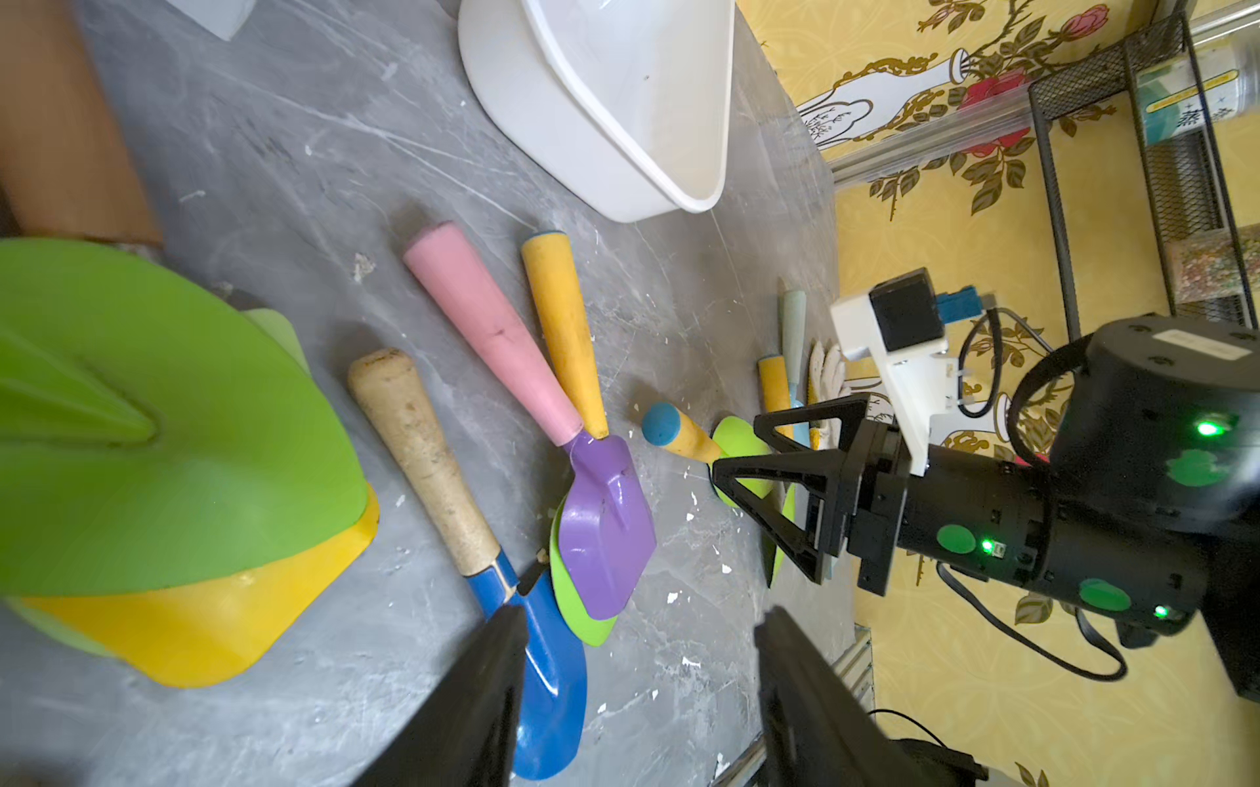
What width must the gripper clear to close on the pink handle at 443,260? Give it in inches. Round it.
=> ~1 inch.
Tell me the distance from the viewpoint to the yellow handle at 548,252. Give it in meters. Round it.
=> ~0.22 meters.
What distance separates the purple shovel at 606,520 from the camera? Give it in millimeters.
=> ~218 millimeters.
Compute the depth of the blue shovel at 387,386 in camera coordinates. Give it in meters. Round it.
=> ~0.15 meters.
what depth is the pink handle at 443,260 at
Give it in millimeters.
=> ~173 millimeters.
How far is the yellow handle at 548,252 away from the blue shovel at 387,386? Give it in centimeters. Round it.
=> ~10 centimeters.
